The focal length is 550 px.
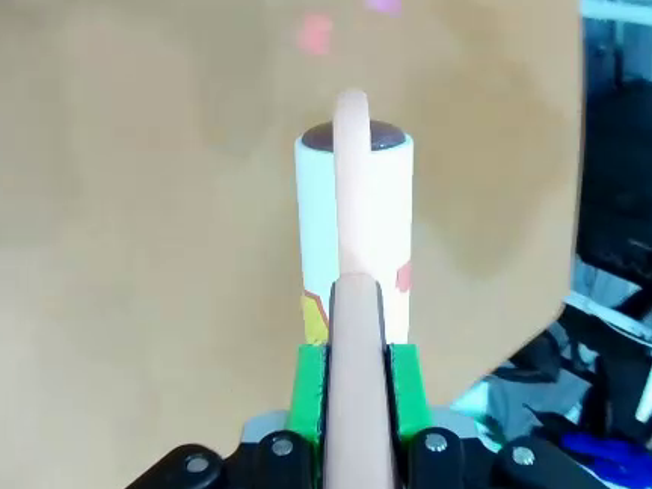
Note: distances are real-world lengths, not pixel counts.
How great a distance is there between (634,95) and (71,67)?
2236 millimetres

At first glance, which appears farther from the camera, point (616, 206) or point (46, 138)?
point (616, 206)

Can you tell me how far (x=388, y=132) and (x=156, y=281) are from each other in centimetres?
20.5

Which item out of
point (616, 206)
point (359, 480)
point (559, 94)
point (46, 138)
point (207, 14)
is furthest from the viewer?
point (616, 206)

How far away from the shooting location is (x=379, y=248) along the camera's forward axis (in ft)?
0.615

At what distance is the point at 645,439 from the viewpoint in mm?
1917

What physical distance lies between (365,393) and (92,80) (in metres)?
0.238

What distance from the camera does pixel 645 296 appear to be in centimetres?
202.4

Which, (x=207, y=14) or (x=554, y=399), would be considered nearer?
(x=207, y=14)

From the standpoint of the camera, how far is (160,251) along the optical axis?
33.6 centimetres

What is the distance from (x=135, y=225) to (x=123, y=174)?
3.3cm

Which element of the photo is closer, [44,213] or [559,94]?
[44,213]

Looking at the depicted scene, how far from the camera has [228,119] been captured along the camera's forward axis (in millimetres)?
335

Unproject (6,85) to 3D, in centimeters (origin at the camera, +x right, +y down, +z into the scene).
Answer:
(-16.8, -8.2, 24.6)

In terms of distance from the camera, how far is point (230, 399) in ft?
1.339

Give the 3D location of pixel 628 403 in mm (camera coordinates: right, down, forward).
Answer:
(1214, 652, 1920)

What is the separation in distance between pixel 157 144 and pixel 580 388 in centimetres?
274.1

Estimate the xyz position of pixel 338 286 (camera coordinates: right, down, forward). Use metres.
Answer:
(0.004, 0.013, 0.176)

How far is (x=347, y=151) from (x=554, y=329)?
2220 millimetres

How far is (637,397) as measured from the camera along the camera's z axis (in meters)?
1.851

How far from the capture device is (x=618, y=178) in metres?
1.463

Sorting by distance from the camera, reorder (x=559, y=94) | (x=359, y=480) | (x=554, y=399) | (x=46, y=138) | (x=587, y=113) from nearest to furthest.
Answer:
(x=359, y=480) < (x=46, y=138) < (x=559, y=94) < (x=587, y=113) < (x=554, y=399)

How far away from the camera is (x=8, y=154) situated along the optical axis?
259 millimetres
